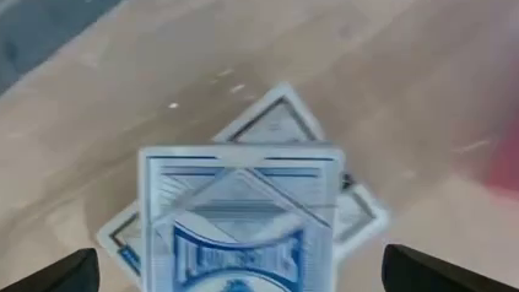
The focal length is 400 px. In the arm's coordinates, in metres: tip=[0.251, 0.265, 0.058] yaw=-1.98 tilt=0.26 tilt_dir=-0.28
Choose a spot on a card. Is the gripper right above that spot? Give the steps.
Card: at (237, 201)
Spot straight below the gripper: (247, 253)
Offset right in the picture ≈ -0.004 m
Offset up in the picture ≈ 0.016 m
Picture right, in the arm's axes = (cos(yaw), sin(yaw)) = (cos(-1.98), sin(-1.98)) = (-0.398, -0.917)
Picture up, in the arm's axes = (-sin(yaw), cos(yaw)) = (0.917, -0.398)
Move = offset right × picture right + offset up × picture up = -0.004 × (-0.398, -0.917) + 0.016 × (0.917, -0.398) = (0.016, -0.003) m
Target = tip + move = (0.251, 0.265) + (0.016, -0.003) = (0.267, 0.262) m
Length of the move = √(0.016² + (-0.003)²) = 0.016 m
Lined up (within 0.02 m)? 0.016 < 0.02, so yes
